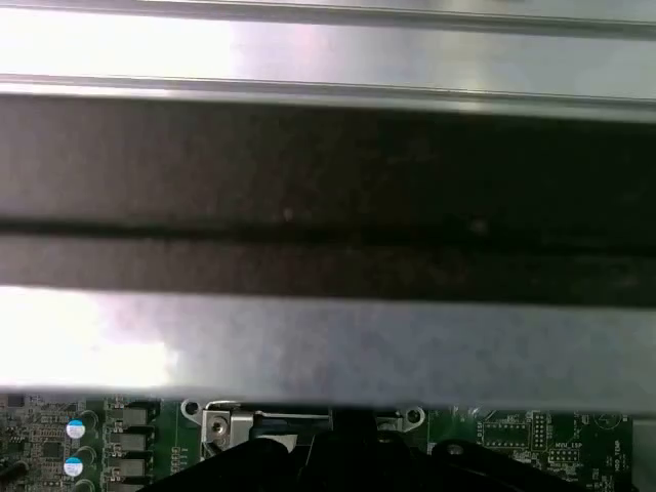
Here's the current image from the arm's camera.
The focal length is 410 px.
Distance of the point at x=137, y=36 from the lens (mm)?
202 mm

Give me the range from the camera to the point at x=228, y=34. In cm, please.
20.3 cm

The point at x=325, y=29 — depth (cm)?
20.4 cm

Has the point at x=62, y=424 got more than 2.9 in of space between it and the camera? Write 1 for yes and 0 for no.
1

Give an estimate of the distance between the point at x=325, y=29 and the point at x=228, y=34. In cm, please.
4.9 cm

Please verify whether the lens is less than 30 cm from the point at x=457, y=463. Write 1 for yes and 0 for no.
1

